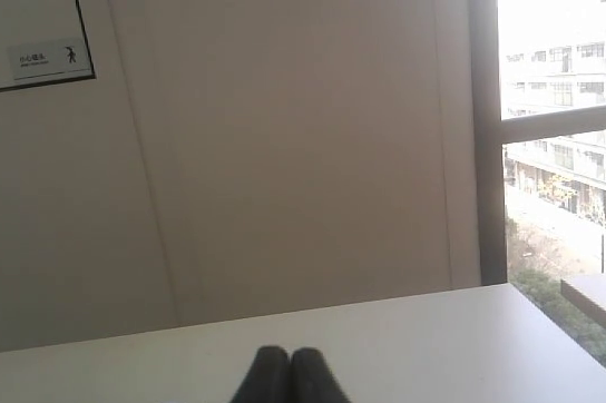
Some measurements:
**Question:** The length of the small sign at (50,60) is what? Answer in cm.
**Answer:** close to 12.9 centimeters

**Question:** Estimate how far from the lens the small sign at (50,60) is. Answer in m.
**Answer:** It's 0.923 meters away.

